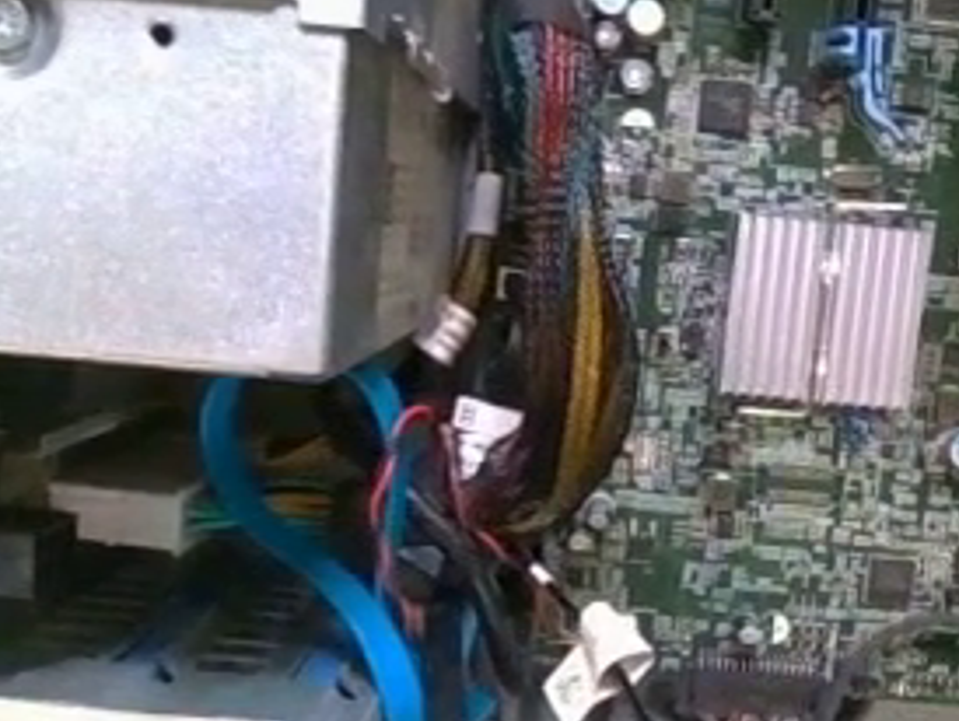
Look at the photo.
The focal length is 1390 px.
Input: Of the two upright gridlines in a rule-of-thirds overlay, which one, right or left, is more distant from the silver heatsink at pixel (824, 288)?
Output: Left
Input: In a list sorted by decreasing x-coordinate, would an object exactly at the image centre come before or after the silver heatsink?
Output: After
